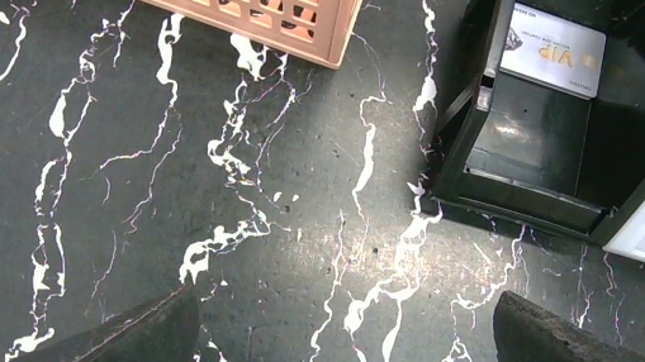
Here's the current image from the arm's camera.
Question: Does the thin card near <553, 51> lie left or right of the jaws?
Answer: right

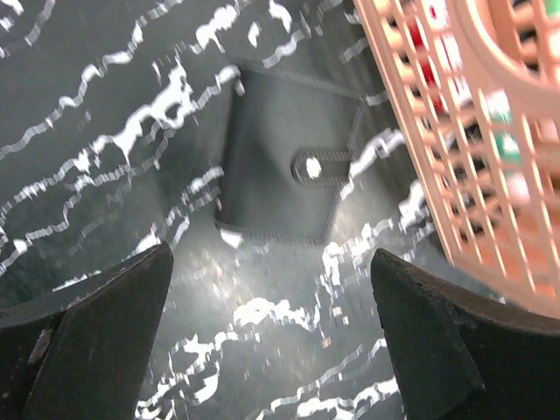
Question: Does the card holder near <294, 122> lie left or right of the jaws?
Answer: right

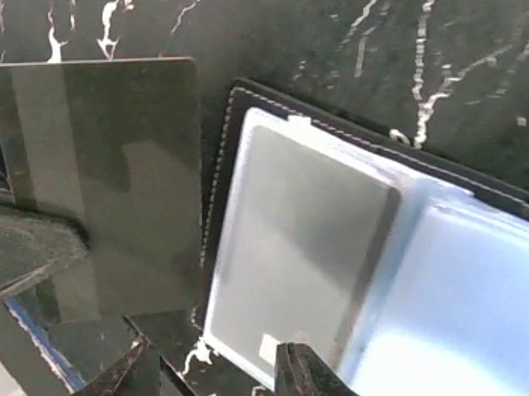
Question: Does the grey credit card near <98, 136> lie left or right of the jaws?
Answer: left

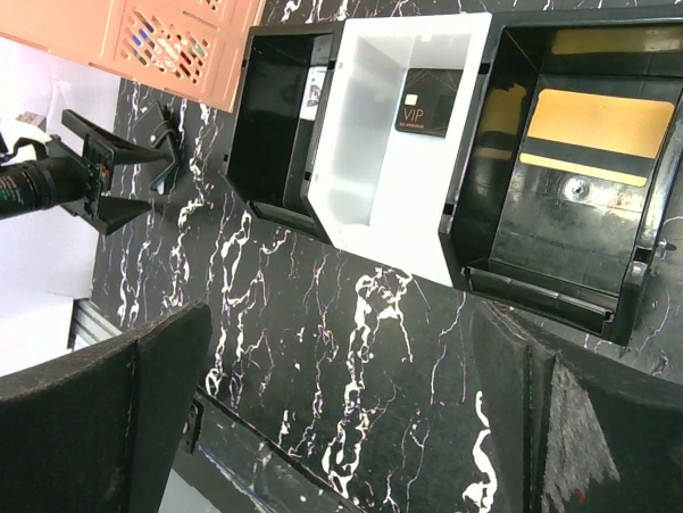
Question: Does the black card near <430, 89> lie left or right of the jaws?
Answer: right

